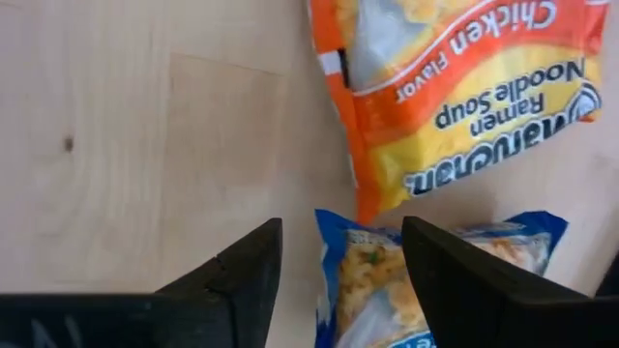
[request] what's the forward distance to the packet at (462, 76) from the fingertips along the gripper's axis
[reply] 24 millimetres
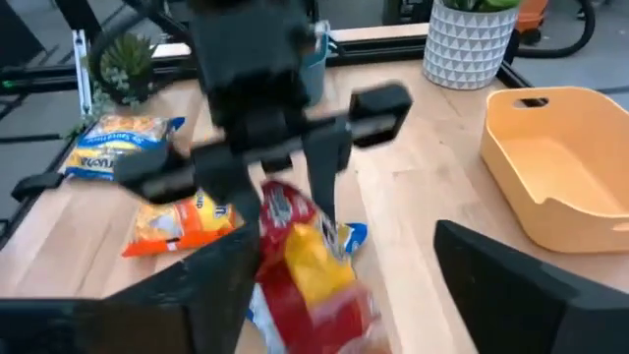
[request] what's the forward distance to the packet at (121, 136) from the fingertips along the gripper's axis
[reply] 338 millimetres
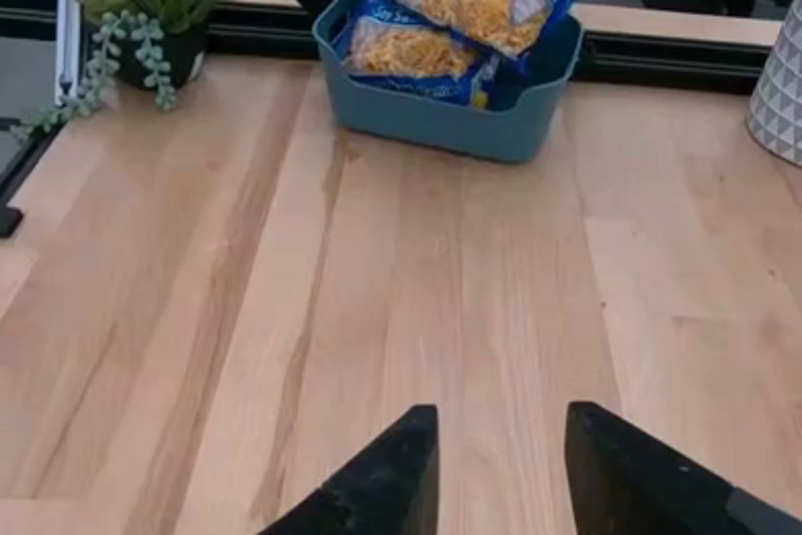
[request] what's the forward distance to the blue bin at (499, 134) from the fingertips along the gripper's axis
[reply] 431 millimetres
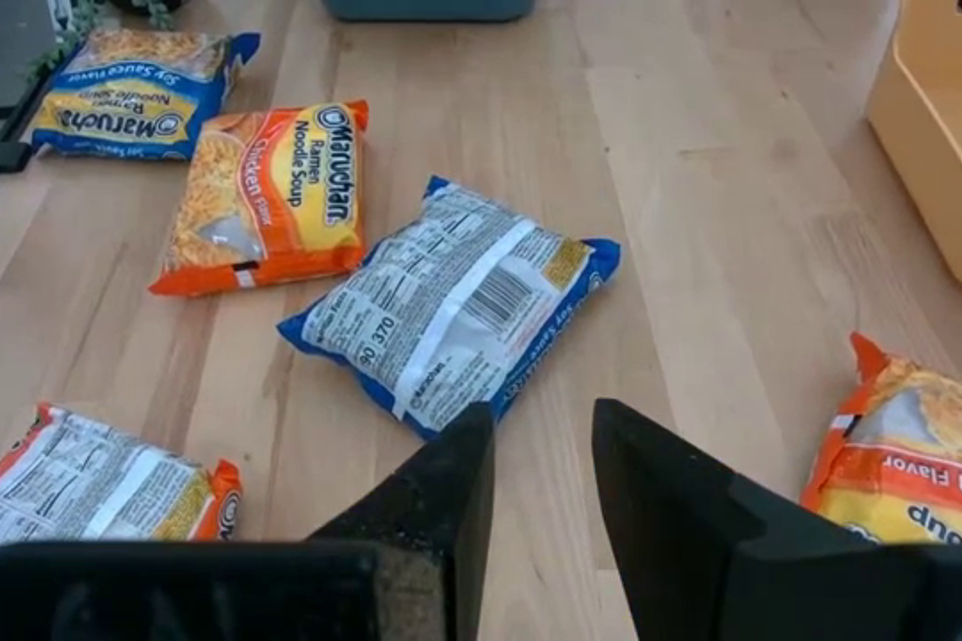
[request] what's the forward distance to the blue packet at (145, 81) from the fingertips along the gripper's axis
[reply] 330 millimetres
